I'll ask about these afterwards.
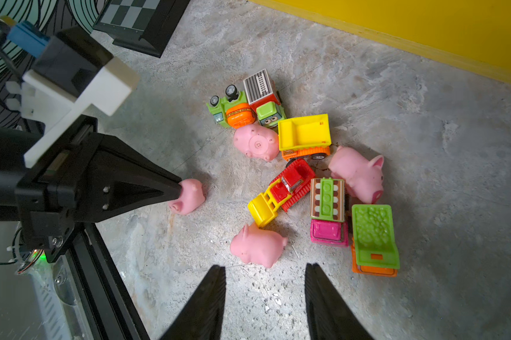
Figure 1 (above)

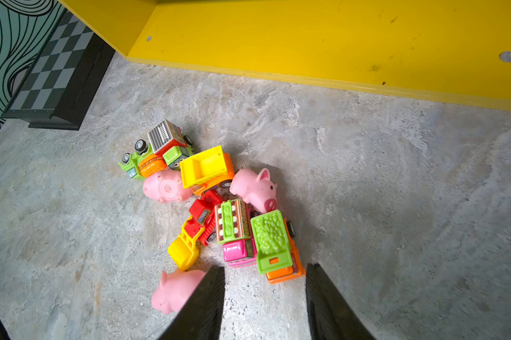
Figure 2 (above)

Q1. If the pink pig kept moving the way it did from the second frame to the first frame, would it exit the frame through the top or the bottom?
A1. the bottom

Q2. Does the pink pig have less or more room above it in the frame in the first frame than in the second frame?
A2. more

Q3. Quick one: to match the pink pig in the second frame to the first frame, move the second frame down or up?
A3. down

